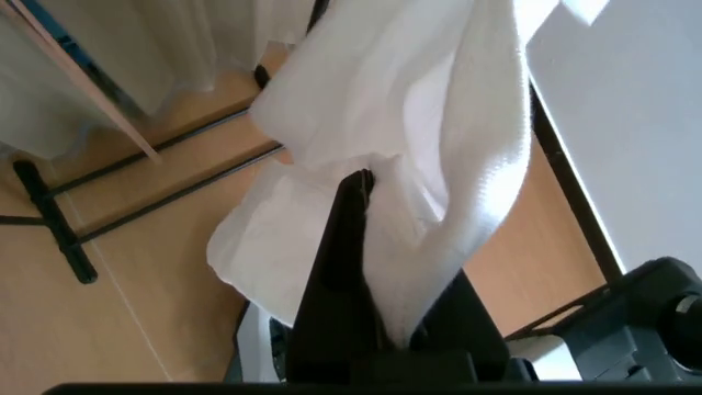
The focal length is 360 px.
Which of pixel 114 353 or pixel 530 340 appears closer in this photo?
pixel 530 340

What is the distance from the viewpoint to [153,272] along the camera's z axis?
1105mm

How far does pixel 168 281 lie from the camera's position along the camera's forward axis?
1.115 meters

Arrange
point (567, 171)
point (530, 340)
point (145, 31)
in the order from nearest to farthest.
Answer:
1. point (530, 340)
2. point (145, 31)
3. point (567, 171)

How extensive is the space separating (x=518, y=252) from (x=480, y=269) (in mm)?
191

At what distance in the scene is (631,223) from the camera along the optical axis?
1365 millimetres

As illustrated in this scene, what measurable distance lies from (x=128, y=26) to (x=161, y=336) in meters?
0.862

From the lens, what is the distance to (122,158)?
1120mm

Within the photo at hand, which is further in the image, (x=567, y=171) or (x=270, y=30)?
(x=567, y=171)

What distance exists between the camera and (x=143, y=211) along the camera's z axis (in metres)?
1.118

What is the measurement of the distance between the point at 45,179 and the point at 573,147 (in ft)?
6.090

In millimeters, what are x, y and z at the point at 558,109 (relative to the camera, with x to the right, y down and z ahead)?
(845, -348, 1412)

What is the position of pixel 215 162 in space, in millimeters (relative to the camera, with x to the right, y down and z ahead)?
(-431, -113, 1191)

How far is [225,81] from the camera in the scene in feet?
3.997

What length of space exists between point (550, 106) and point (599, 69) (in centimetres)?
25.3

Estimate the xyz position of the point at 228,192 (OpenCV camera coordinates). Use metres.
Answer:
(-0.387, -0.015, 1.189)

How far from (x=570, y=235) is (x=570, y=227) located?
0.033 m

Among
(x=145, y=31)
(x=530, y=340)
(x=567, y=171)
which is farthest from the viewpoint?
(x=567, y=171)

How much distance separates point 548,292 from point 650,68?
0.894 m

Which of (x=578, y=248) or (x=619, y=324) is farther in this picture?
(x=578, y=248)

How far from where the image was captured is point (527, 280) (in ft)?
4.801

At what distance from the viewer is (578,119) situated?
135.7cm

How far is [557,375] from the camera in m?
0.359
